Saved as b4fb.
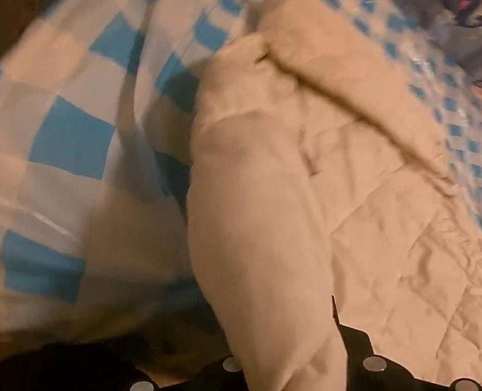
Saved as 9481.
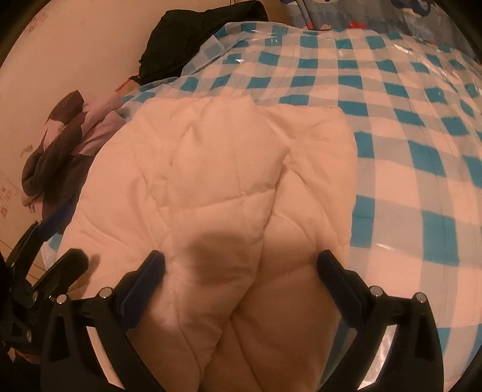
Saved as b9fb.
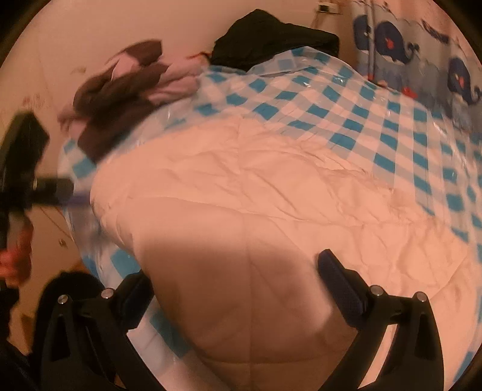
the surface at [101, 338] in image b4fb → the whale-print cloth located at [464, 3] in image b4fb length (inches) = 53.2
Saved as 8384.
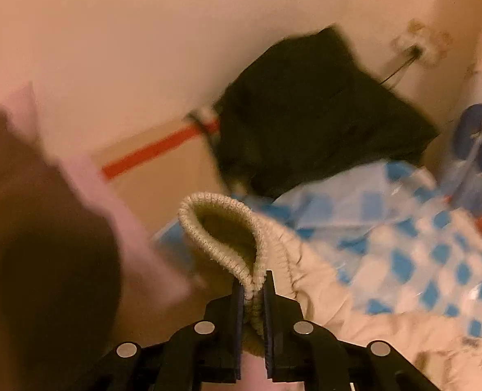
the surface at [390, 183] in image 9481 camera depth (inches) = 6.0
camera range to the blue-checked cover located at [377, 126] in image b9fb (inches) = 15.7
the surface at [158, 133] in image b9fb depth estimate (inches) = 14.0
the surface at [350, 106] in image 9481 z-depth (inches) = 10.0
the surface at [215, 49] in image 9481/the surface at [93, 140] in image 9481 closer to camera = surface at [93, 140] in image 9481
